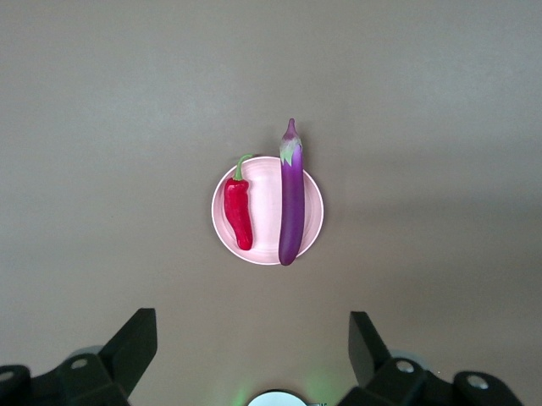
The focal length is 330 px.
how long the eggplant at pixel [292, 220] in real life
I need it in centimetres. 24.5 centimetres
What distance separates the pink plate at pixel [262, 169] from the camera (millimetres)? 585 millimetres
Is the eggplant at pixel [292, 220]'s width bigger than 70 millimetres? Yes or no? no
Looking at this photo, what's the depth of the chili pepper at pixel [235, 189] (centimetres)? 55.6 centimetres
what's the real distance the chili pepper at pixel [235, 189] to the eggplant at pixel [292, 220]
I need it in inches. 4.3 inches
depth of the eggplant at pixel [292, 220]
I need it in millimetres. 541 millimetres
